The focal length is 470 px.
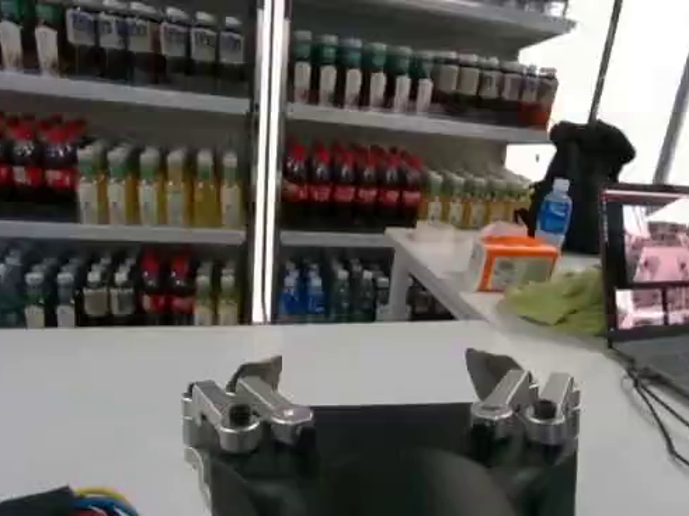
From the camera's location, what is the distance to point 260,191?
1.219 metres

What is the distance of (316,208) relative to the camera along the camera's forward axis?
55.15 inches

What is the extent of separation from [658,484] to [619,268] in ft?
1.175

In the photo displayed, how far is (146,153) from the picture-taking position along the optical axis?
1.290 metres

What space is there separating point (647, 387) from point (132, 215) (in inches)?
48.99

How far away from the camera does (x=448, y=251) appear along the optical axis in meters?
1.110

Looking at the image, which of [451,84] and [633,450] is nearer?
[633,450]

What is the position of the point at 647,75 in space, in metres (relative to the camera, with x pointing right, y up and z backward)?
(1.454, 0.877, -2.154)

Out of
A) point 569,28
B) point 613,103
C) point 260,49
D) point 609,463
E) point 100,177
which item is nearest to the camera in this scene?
point 609,463

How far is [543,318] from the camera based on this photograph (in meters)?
0.730

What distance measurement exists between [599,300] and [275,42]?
91.2cm

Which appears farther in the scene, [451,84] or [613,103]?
[613,103]

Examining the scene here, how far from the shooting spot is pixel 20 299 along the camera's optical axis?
1301mm

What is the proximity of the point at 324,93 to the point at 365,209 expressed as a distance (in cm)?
35.4

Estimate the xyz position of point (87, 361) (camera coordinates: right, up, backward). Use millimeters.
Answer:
(-281, -113, -517)

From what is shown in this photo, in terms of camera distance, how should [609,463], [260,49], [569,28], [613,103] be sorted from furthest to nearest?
[613,103], [569,28], [260,49], [609,463]

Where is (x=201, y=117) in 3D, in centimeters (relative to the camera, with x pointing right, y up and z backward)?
(-47.6, 46.9, -157.7)

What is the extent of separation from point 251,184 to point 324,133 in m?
0.493

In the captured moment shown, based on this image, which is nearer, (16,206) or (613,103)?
(16,206)

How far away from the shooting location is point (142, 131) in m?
1.545

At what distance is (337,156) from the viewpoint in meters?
1.433

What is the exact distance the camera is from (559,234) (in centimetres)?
99.0

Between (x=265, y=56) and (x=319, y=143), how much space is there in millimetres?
479
